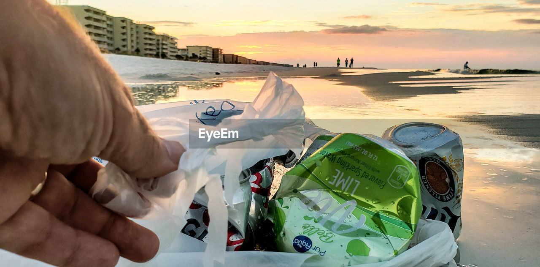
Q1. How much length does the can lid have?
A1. 5.3 centimetres

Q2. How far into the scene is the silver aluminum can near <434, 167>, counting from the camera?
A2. 40.5 centimetres

